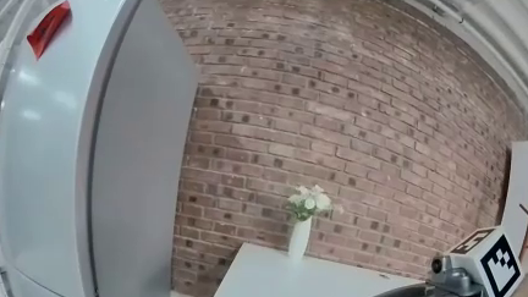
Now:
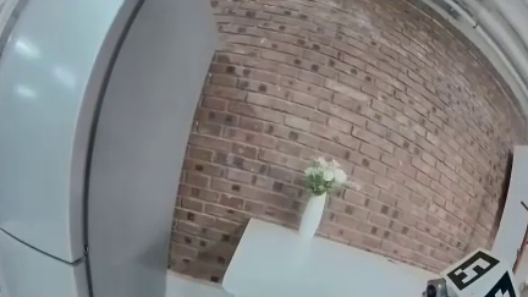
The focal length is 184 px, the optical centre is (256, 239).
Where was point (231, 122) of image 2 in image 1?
[219, 155]
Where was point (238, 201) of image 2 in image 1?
[231, 227]
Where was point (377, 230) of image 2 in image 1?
[367, 246]
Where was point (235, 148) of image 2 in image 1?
[224, 179]
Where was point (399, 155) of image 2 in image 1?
[386, 170]
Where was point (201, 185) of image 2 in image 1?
[195, 214]
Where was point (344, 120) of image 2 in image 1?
[327, 142]
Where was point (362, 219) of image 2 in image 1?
[352, 236]
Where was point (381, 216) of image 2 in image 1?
[372, 232]
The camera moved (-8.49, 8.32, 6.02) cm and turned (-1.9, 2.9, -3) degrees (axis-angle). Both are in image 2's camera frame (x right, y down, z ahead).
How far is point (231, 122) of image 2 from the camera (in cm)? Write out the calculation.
Match in image 1: (219, 155)
Lens distortion: too large to triangulate
Estimated depth ≈ 74.1 cm
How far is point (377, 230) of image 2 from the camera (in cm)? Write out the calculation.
Match in image 1: (367, 246)
Lens distortion: too large to triangulate
Estimated depth ≈ 87.0 cm
